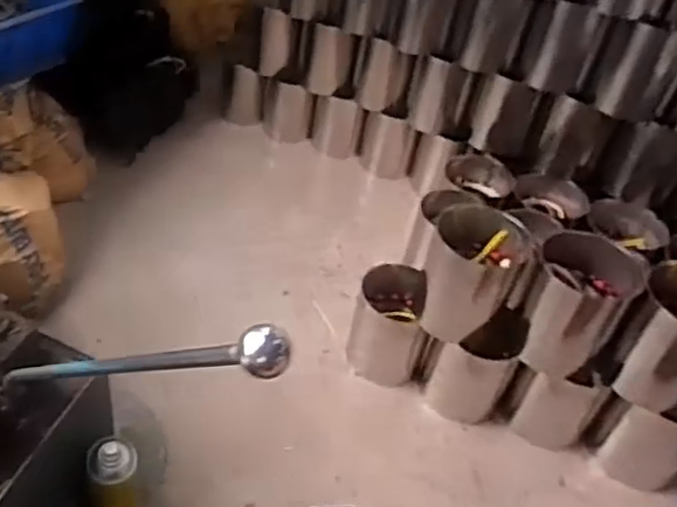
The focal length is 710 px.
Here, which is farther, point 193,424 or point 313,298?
point 313,298

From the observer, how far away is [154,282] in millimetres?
1296

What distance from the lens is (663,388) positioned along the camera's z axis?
1092 millimetres

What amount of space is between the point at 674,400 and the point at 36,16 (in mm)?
1131

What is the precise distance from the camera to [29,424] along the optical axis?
2.424 feet

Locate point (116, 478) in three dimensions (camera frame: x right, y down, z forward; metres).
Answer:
(-0.279, 0.279, 0.861)

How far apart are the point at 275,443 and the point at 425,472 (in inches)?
8.45

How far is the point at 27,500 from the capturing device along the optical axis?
2.841 feet

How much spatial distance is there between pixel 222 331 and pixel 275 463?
23.5 centimetres

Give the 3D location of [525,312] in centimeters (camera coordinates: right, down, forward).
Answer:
(23.7, 7.5, 107.8)

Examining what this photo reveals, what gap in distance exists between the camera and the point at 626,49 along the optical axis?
125.8 centimetres

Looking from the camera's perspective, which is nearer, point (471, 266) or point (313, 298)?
point (471, 266)

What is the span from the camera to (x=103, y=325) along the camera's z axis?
1208 millimetres

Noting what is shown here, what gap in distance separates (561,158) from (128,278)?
32.71 inches

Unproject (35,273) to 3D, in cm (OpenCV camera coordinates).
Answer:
(-52.7, 3.9, 114.9)

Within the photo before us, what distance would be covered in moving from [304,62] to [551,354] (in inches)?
30.46

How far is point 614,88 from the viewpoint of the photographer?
1.305 metres

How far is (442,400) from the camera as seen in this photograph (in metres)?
1.203

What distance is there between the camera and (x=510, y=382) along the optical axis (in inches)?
46.00

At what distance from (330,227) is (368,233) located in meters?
0.077
